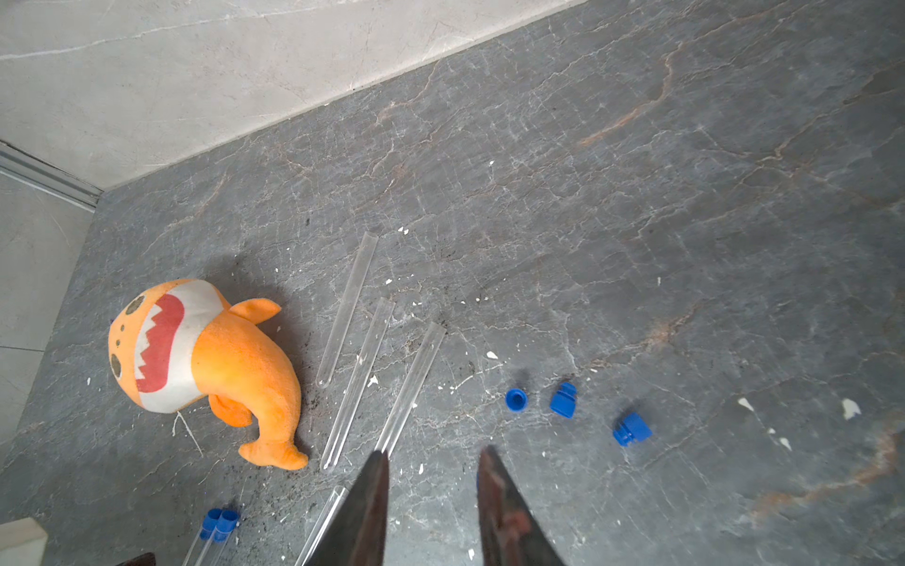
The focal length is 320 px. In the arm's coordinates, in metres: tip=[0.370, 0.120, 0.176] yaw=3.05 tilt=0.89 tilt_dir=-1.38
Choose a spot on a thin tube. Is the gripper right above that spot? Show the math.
Thin tube: at (384, 305)
Spot straight below the gripper: (510, 437)
Error right in the picture ≈ -0.107 m
Error up in the picture ≈ 0.105 m
Picture right, in the arm's axes = (cos(yaw), sin(yaw)) = (cos(3.05), sin(3.05)) = (-0.996, 0.091)
Picture up, in the arm's axes = (-sin(yaw), cos(yaw)) = (-0.091, -0.996)
Move = error right × picture right + error up × picture up = -0.107 × (-0.996, 0.091) + 0.105 × (-0.091, -0.996) = (0.097, -0.114) m
New position = tip + move = (0.370, 0.120) + (0.097, -0.114) = (0.467, 0.006) m
Length of the move = √(0.097² + (-0.114)²) = 0.150 m
Lined up (within 0.02 m)? 0.150 ≥ 0.02, so no
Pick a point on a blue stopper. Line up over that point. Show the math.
Blue stopper: at (633, 431)
Spot straight below the gripper: (510, 437)
Error right in the picture ≈ 0.080 m
Error up in the picture ≈ 0.005 m
Picture right, in the arm's axes = (cos(yaw), sin(yaw)) = (cos(3.05), sin(3.05)) = (-0.996, 0.091)
Picture up, in the arm's axes = (-sin(yaw), cos(yaw)) = (-0.091, -0.996)
Move = error right × picture right + error up × picture up = 0.080 × (-0.996, 0.091) + 0.005 × (-0.091, -0.996) = (-0.080, 0.002) m
New position = tip + move = (0.370, 0.120) + (-0.080, 0.002) = (0.290, 0.122) m
Length of the move = √((-0.080)² + 0.002²) = 0.080 m
Lined up before moving (within 0.02 m)? 0.080 ≥ 0.02, so no
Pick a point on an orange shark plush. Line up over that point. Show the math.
Orange shark plush: at (190, 348)
Spot straight below the gripper: (510, 437)
Error right in the picture ≈ -0.260 m
Error up in the picture ≈ 0.064 m
Picture right, in the arm's axes = (cos(yaw), sin(yaw)) = (cos(3.05), sin(3.05)) = (-0.996, 0.091)
Picture up, in the arm's axes = (-sin(yaw), cos(yaw)) = (-0.091, -0.996)
Move = error right × picture right + error up × picture up = -0.260 × (-0.996, 0.091) + 0.064 × (-0.091, -0.996) = (0.253, -0.087) m
New position = tip + move = (0.370, 0.120) + (0.253, -0.087) = (0.623, 0.033) m
Length of the move = √(0.253² + (-0.087)²) = 0.268 m
Lined up before moving (within 0.02 m)? 0.268 ≥ 0.02, so no
